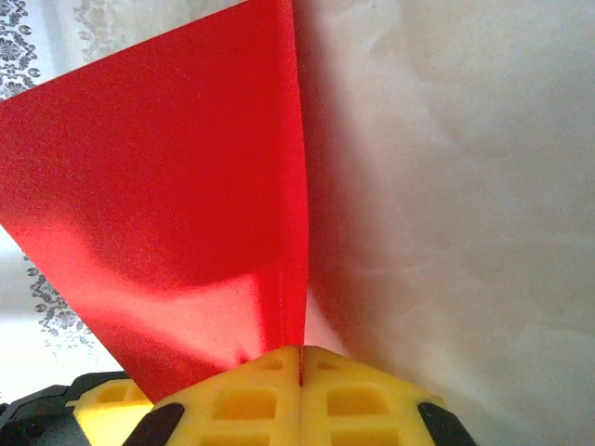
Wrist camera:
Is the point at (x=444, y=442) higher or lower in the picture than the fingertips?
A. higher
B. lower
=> B. lower
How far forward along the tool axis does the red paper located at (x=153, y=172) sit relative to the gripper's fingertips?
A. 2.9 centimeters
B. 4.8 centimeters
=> A. 2.9 centimeters
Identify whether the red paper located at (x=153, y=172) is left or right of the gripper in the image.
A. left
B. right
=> A. left
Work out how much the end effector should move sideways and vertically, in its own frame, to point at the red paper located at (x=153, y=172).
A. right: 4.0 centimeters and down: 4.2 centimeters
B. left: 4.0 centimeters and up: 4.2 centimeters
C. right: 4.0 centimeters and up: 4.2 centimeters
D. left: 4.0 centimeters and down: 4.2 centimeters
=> B. left: 4.0 centimeters and up: 4.2 centimeters
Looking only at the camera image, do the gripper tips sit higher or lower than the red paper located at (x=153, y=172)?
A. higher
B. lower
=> B. lower
